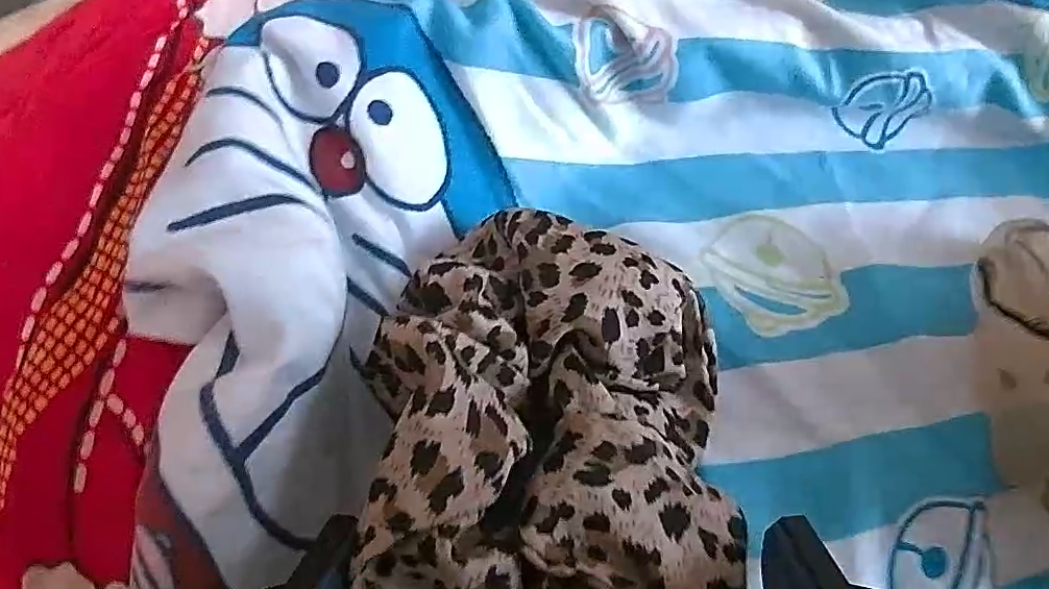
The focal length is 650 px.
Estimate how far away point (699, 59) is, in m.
0.16
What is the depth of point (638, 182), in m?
0.18
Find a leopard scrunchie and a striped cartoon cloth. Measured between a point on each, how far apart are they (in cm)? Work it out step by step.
Leopard scrunchie: at (554, 465), depth ≈ 11.4 cm
Striped cartoon cloth: at (846, 163), depth ≈ 18.0 cm
Gap in the image plane ≈ 11.7 cm
Depth gap = 18.0 − 11.4 = 6.6 cm
Straight-line distance = √(gap in the image plane² + depth gap²) = √(11.7² + 6.6²) = 13.4 cm
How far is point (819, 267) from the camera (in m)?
0.17
